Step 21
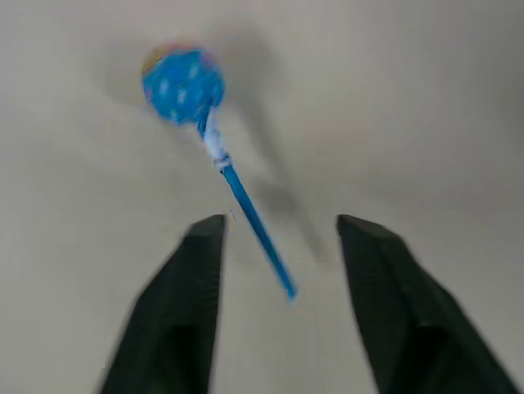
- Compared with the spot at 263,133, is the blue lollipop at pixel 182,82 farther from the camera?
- Nope
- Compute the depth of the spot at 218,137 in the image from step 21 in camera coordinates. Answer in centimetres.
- 11.4 centimetres or so.
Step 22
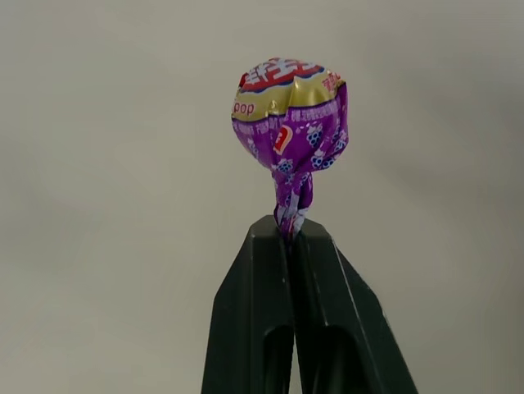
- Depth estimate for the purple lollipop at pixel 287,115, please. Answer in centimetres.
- About 7.5 centimetres.
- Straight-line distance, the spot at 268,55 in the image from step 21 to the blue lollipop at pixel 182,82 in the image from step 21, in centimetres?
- Around 3.7 centimetres.
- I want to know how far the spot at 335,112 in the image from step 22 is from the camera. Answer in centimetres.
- That's 7.7 centimetres.
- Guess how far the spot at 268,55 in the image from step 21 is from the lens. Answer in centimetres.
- Maybe 12.1 centimetres.
